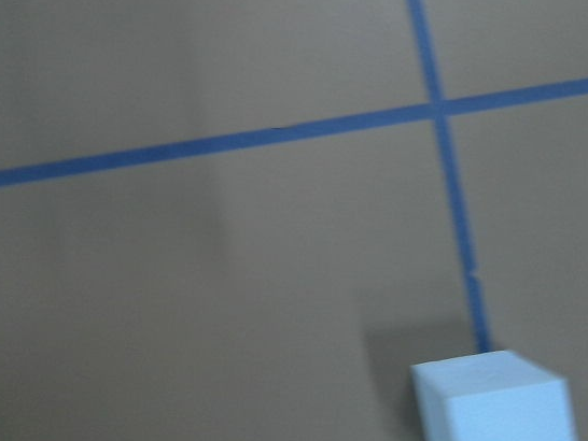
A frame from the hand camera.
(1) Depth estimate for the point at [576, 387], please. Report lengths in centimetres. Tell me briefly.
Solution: Maybe 31.7 centimeters.
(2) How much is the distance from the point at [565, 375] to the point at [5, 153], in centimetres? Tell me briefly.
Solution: Best guess: 37.5 centimeters.
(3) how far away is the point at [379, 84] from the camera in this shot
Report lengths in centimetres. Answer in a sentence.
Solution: The depth is 31.1 centimeters.
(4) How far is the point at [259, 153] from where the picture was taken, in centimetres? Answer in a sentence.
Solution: The camera is 30.6 centimeters from the point at [259, 153].
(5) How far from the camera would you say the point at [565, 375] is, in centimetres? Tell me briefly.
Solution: Estimated at 31.6 centimeters.
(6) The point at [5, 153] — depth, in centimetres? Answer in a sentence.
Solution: I'd say 30.4 centimeters.
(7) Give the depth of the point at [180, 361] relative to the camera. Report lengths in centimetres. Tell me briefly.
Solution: Maybe 30.8 centimeters.
